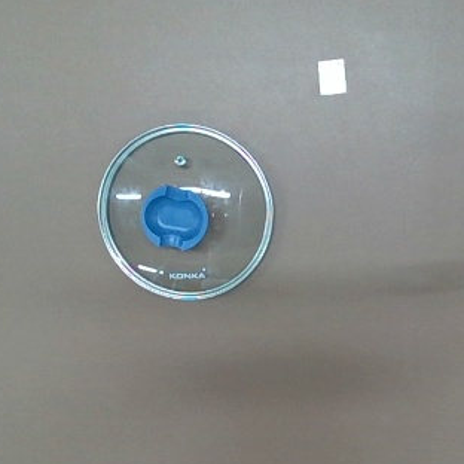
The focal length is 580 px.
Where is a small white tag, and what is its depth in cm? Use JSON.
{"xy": [332, 75], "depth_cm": 53.3}
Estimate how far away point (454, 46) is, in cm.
52.5
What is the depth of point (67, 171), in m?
0.563
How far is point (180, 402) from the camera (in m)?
0.610
